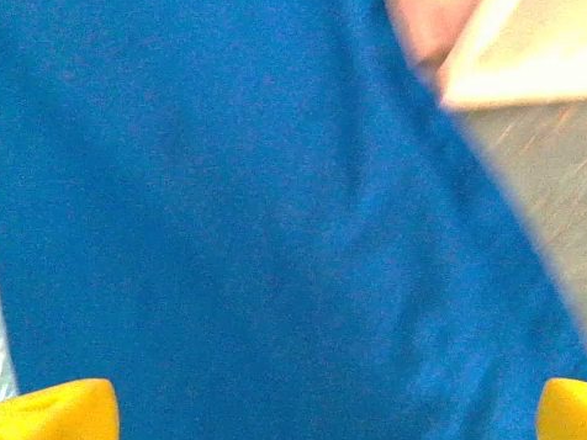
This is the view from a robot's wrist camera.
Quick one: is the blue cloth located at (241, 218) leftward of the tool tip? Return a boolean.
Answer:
True
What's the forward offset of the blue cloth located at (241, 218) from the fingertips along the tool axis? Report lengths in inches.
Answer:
4.2 in.
